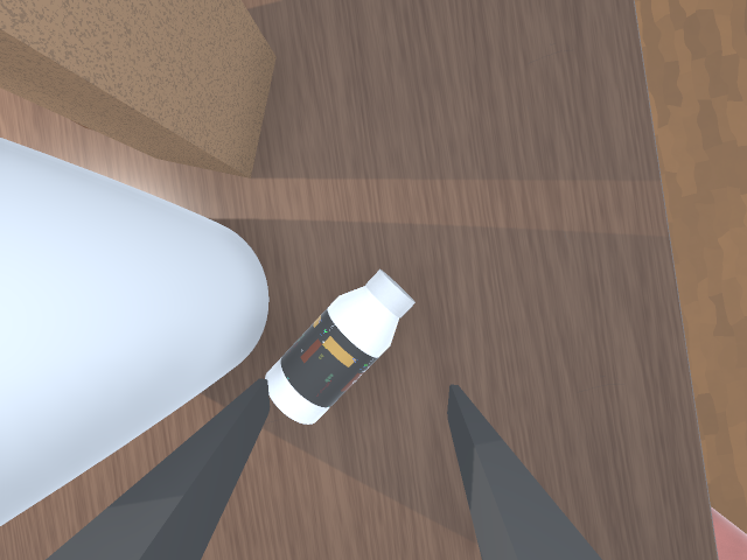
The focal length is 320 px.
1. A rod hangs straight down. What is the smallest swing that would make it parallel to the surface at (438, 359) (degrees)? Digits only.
90
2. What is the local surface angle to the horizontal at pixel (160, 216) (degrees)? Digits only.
86
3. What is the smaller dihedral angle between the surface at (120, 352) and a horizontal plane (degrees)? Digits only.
88
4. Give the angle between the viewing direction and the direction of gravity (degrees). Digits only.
7
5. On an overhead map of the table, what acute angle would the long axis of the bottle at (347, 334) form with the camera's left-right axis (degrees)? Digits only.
47
